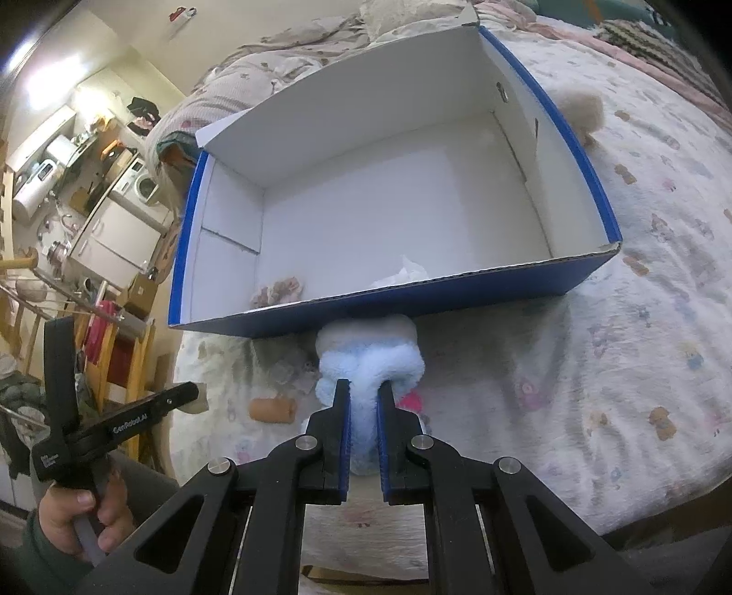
1. Say whether pixel (x=455, y=186) is located less than 0.1 m from the camera that shot this. Answer yes or no.
No
2. how much further back is pixel (x=255, y=302) compared to pixel (x=338, y=307)
Answer in m.
0.151 m farther.
3. Give the depth of pixel (x=477, y=353) relative to the camera. Answer in m.
0.202 m, roughly.
4. When you look at this photo, can you tell me which of the two, pixel (x=378, y=132) or pixel (x=509, y=193), is positioned farther away from the camera that took it?
I'd go with pixel (x=378, y=132).
5. What distance is pixel (x=221, y=151) from the camera at? Answer in m.
0.271 m or so.
